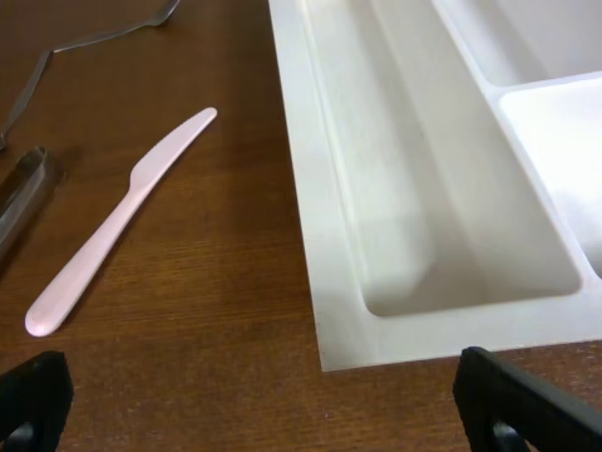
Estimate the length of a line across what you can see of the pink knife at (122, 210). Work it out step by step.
Actual size ≈ 16.4 cm
Endpoints: (31, 334), (193, 116)
Size in pixels = √((193 − 31)² + (334 − 116)²) = 272 px
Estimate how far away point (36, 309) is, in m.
0.22
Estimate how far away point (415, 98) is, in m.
0.25
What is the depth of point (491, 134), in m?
0.19
